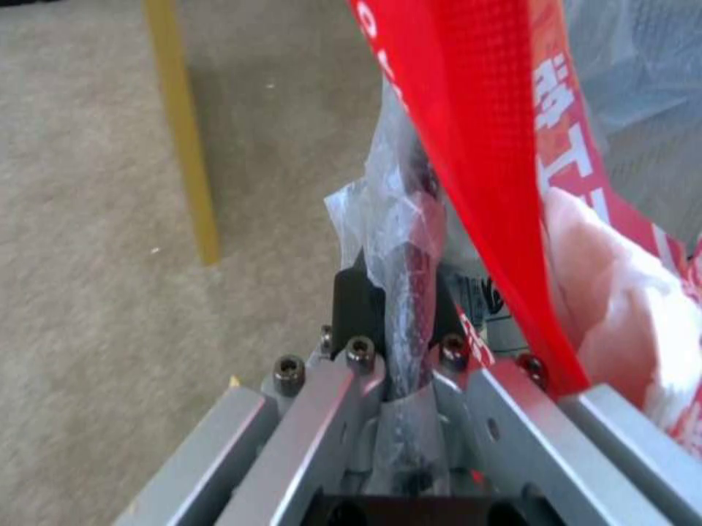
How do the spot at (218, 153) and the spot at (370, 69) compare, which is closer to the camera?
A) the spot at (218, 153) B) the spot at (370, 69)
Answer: A
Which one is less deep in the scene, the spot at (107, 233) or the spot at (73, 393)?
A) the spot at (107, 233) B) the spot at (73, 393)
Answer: B
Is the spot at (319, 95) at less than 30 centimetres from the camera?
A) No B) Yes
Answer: A
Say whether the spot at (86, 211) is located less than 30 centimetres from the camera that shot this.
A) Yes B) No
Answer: B
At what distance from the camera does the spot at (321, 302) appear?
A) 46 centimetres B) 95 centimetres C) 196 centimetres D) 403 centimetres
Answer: A
